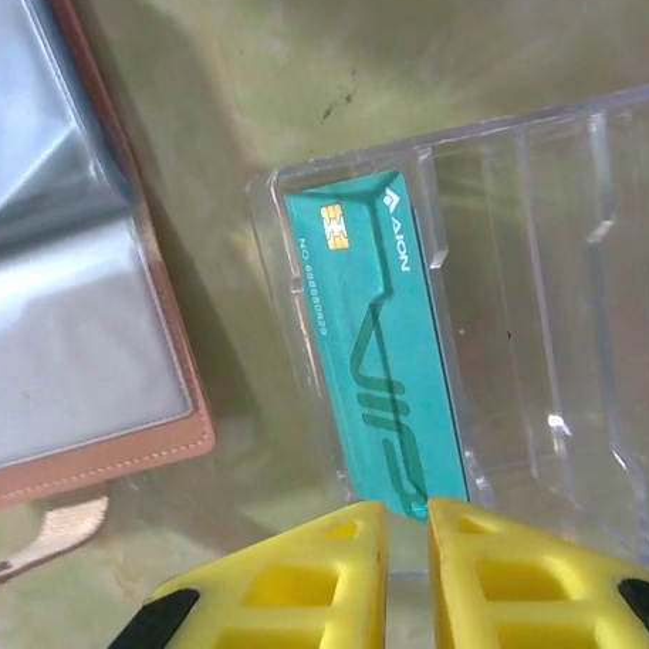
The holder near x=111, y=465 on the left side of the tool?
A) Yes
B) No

A

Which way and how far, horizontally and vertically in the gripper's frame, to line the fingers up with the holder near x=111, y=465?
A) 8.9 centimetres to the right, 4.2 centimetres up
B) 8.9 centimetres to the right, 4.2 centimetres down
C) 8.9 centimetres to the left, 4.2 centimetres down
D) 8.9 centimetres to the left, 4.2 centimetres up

C

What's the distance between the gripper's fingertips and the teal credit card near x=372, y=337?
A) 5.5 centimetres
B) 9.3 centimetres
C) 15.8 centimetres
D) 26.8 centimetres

A

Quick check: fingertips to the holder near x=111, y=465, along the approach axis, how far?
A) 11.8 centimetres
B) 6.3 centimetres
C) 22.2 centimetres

B

